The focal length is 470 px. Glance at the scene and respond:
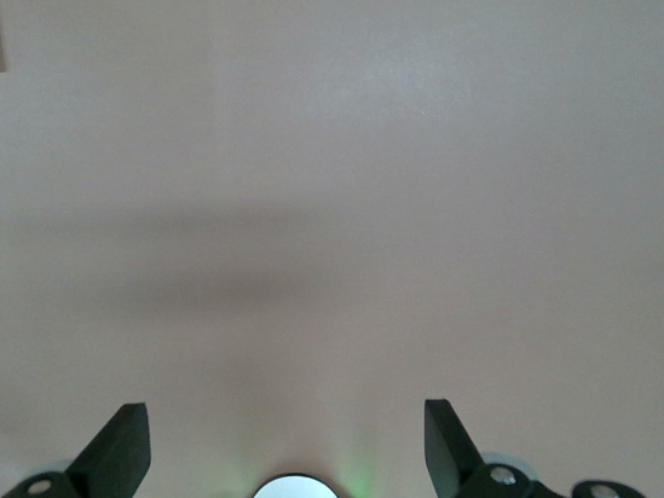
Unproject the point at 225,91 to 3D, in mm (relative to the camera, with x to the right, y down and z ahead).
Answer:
(-136, -201, 588)

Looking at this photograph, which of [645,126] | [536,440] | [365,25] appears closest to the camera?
[365,25]

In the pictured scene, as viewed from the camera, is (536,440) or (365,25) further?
(536,440)

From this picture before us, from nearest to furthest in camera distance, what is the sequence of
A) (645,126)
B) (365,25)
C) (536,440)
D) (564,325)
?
1. (365,25)
2. (645,126)
3. (564,325)
4. (536,440)

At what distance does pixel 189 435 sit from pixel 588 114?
0.727 m

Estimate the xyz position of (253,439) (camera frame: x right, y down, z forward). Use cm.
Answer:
(-12.1, 29.3, 71.9)

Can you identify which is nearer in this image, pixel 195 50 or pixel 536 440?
pixel 195 50

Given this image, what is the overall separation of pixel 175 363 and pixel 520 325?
503mm

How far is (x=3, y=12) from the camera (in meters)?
0.556

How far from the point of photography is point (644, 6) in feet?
1.883

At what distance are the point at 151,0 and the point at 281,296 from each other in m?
0.415

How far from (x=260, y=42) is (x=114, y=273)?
14.59 inches

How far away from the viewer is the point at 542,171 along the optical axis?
0.624 metres

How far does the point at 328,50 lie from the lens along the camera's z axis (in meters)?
0.579

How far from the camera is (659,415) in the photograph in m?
0.720

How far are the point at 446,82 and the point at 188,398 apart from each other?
0.576 metres

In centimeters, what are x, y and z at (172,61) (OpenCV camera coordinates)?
(-20.1, -23.7, 57.7)

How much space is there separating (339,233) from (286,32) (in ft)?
0.874

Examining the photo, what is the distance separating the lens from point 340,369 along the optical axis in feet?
2.268

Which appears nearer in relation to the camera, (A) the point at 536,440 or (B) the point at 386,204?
(B) the point at 386,204

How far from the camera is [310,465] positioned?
73.4 cm

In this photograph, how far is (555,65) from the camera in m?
0.589

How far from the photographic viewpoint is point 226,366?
687 mm
